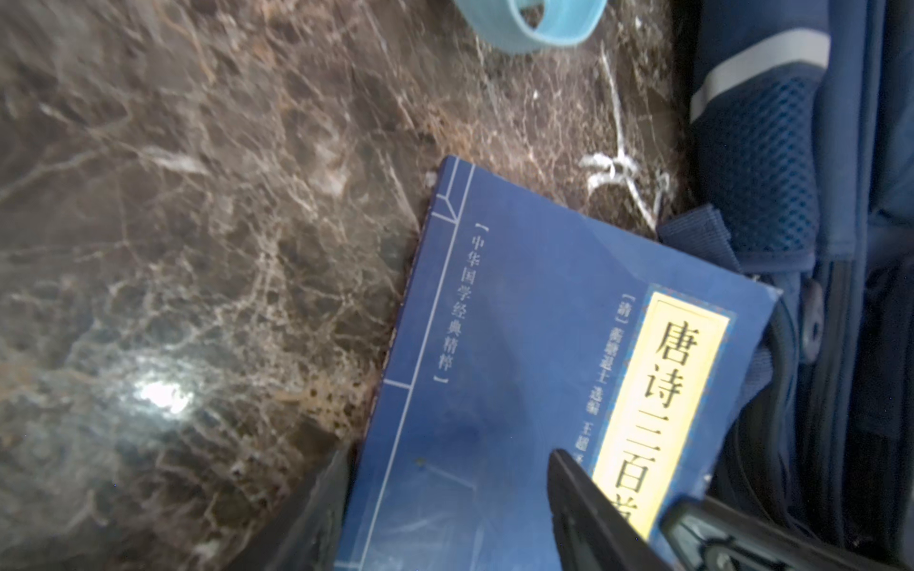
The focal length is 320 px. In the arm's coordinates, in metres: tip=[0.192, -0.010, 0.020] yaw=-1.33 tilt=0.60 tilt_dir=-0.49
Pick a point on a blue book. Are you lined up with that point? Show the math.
Blue book: at (572, 338)
Spot straight below the gripper: (437, 462)
Offset right in the picture ~ 0.047 m
Offset up in the picture ~ 0.033 m
Picture right, in the arm's axes = (cos(yaw), sin(yaw)) = (cos(-1.33), sin(-1.33)) = (0.238, -0.971)
Picture up, in the arm's axes = (-sin(yaw), cos(yaw)) = (0.971, 0.238)
Move = offset right * picture right + offset up * picture up = 0.047 * (0.238, -0.971) + 0.033 * (0.971, 0.238) = (0.043, -0.038) m
Target = tip + move = (0.192, -0.010) + (0.043, -0.038) = (0.235, -0.048) m
Distance to move = sqrt(0.043**2 + (-0.038)**2) = 0.057 m
Lined up (within 0.02 m)? 0.057 >= 0.02, so no
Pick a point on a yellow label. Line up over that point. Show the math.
Yellow label: at (680, 338)
Spot straight below the gripper: (437, 462)
Offset right in the picture ~ 0.089 m
Offset up in the picture ~ 0.032 m
Picture right, in the arm's axes = (cos(yaw), sin(yaw)) = (cos(-1.33), sin(-1.33)) = (0.238, -0.971)
Picture up, in the arm's axes = (-sin(yaw), cos(yaw)) = (0.971, 0.238)
Move = offset right * picture right + offset up * picture up = 0.089 * (0.238, -0.971) + 0.032 * (0.971, 0.238) = (0.052, -0.079) m
Target = tip + move = (0.192, -0.010) + (0.052, -0.079) = (0.244, -0.089) m
Distance to move = sqrt(0.052**2 + (-0.079)**2) = 0.095 m
Lined up to begin with (within 0.02 m)? 0.095 >= 0.02, so no
